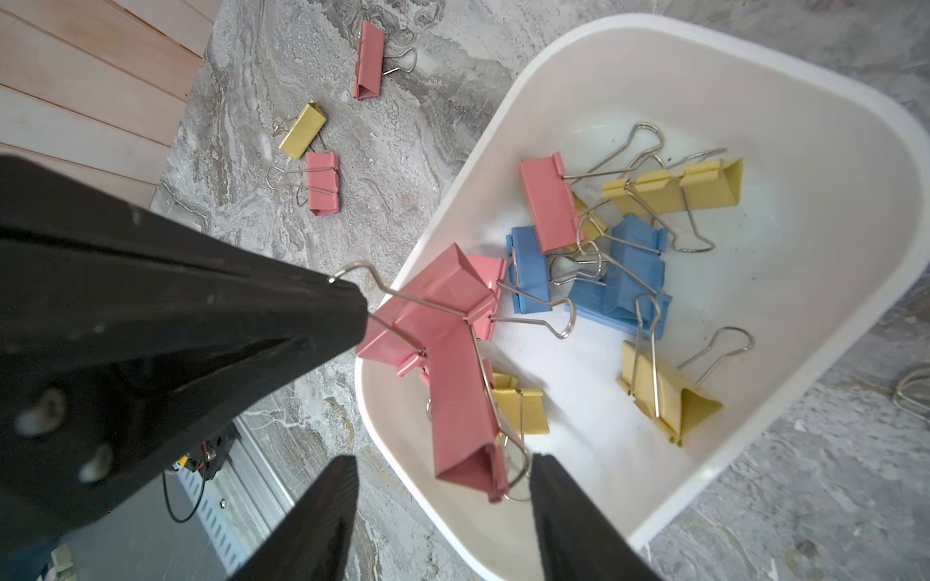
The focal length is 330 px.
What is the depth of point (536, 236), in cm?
19.6
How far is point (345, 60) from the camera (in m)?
0.305
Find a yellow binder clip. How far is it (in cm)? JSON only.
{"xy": [673, 400], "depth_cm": 14.7}
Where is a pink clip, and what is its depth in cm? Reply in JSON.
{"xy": [547, 192], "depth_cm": 18.7}
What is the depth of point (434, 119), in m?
0.261
